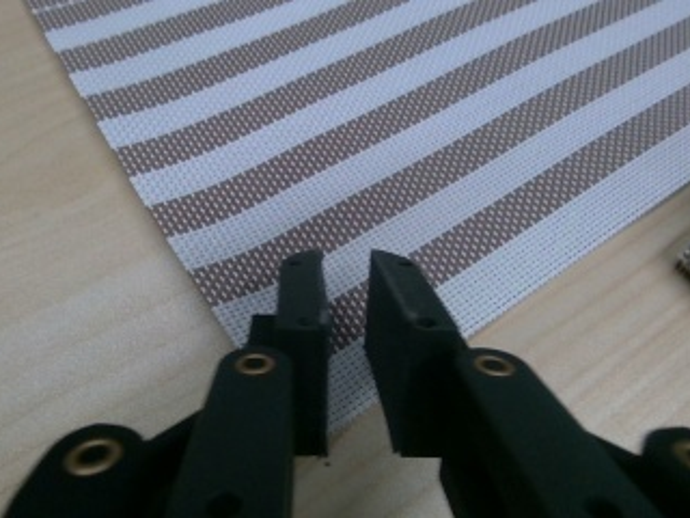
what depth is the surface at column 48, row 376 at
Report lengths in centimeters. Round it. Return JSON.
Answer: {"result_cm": 10}
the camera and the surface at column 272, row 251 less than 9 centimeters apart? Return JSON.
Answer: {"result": false}
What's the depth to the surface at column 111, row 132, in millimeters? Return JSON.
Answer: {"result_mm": 133}
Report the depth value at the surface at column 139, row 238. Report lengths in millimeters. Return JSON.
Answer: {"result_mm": 120}
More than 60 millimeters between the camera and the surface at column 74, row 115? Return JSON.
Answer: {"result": true}
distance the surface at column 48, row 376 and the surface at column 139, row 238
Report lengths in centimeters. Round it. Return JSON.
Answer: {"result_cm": 4}
